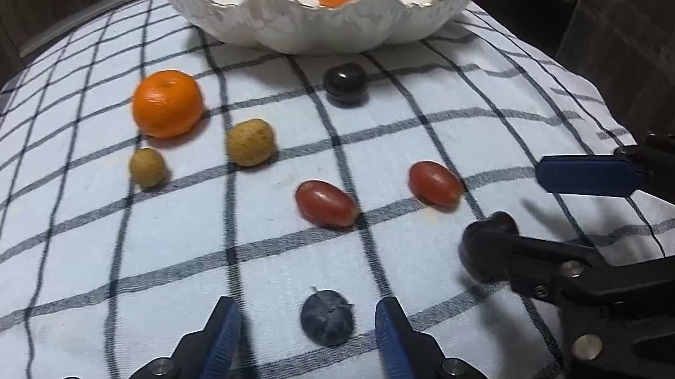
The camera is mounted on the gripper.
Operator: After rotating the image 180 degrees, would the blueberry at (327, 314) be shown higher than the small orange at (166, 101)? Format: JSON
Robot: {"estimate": "yes"}
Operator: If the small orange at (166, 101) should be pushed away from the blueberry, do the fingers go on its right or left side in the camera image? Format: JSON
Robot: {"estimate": "right"}
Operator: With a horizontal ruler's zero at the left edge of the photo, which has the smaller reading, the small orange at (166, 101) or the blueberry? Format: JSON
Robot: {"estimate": "the small orange"}
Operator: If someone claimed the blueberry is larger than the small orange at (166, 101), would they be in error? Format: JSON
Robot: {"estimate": "yes"}
